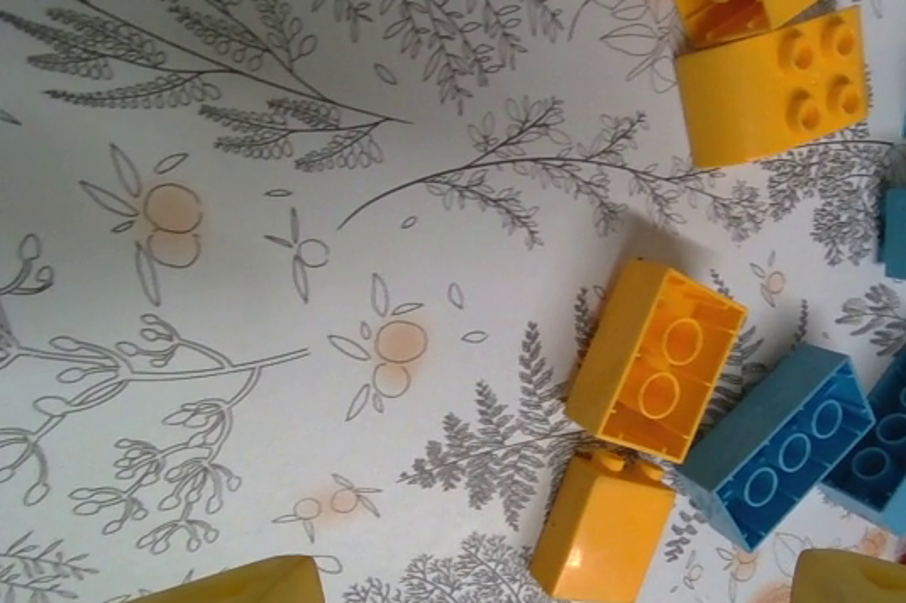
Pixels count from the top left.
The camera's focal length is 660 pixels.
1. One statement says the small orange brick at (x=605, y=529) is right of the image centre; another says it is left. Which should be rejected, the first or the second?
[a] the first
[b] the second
[b] the second
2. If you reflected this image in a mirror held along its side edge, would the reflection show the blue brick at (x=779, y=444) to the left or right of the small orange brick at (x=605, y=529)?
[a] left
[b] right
[a] left
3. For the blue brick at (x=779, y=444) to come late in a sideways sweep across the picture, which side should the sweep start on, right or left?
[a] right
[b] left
[b] left
